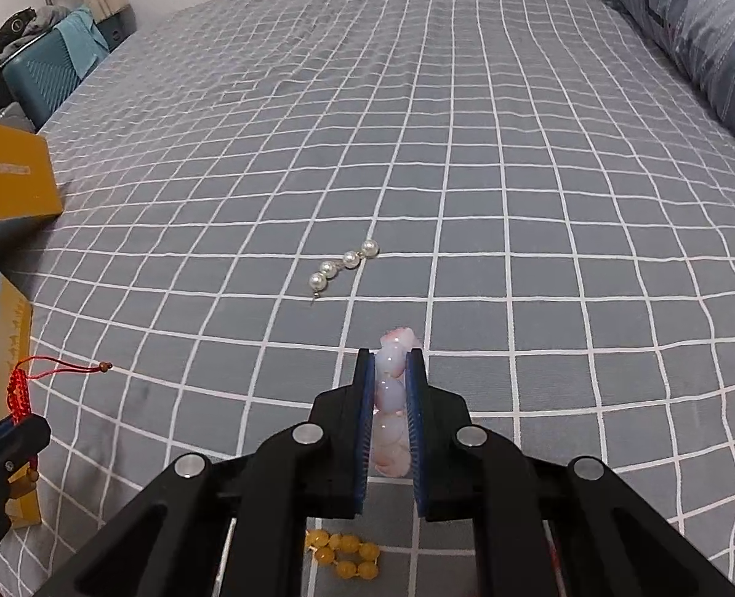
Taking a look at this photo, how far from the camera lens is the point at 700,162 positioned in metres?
0.28

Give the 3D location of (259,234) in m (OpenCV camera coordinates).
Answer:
(-0.088, -0.050, 0.296)

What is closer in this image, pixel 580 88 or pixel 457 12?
pixel 580 88

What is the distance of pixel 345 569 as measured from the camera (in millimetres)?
153

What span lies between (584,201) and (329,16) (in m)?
0.69

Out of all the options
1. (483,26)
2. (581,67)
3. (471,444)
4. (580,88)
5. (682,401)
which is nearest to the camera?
(471,444)

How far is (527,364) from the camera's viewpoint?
0.20m

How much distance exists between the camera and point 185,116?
1.579 feet

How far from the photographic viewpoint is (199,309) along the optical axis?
257mm

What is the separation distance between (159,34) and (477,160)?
3.467 ft

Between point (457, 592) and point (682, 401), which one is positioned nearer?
point (457, 592)

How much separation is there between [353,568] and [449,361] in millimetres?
126

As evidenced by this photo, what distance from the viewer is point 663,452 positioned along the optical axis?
0.502ft

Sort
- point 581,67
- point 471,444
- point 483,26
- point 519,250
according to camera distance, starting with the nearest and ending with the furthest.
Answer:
point 471,444, point 519,250, point 581,67, point 483,26

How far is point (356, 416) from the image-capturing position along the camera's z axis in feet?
0.28

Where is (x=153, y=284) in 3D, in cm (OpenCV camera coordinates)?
(-17.8, -0.9, 27.9)

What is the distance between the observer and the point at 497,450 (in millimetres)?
68

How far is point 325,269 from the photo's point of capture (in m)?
0.26

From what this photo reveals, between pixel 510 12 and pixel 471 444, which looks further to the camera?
pixel 510 12

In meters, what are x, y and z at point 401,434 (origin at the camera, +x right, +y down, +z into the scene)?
(0.011, 0.044, 0.118)

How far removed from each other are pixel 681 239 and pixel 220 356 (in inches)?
13.99

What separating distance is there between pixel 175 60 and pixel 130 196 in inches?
21.56

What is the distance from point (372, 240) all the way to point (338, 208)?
55 mm
